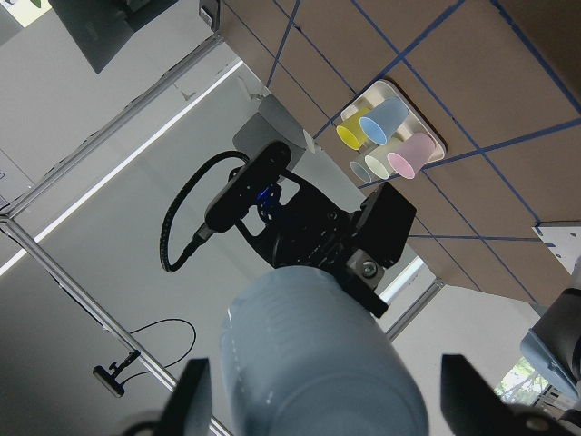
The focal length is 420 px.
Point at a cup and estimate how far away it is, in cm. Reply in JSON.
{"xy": [386, 117], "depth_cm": 87.8}
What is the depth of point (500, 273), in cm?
115.7
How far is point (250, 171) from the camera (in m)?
0.319
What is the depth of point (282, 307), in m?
0.161
